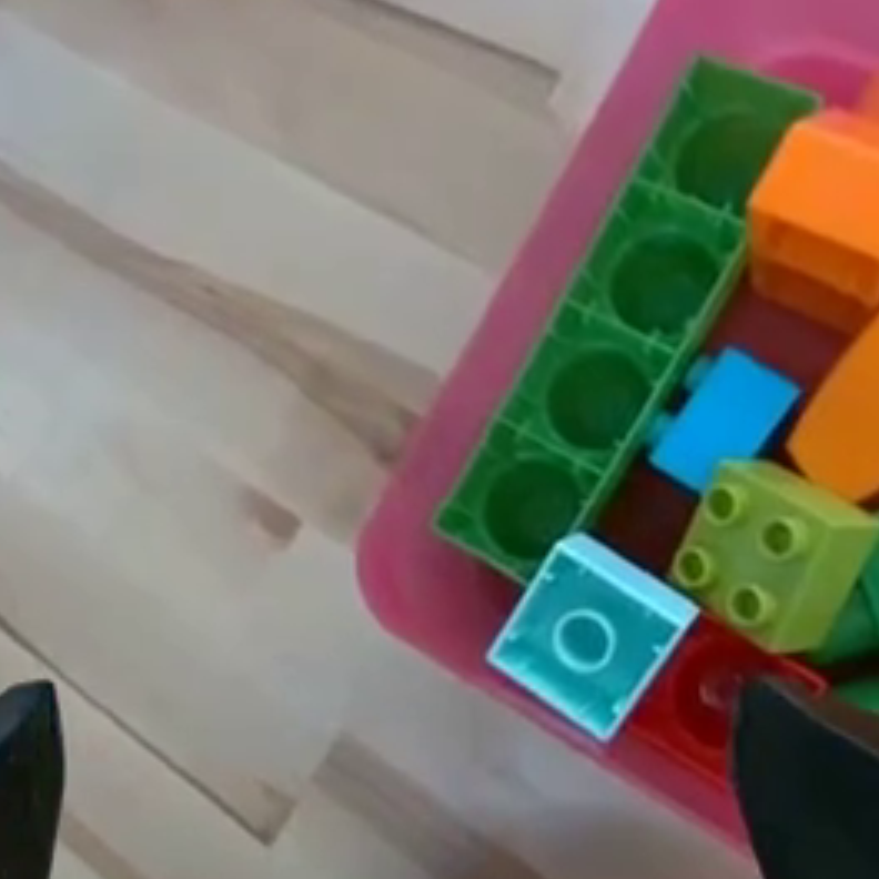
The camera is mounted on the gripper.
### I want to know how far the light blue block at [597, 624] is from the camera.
9.1 in

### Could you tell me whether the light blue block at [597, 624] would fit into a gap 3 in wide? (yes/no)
yes

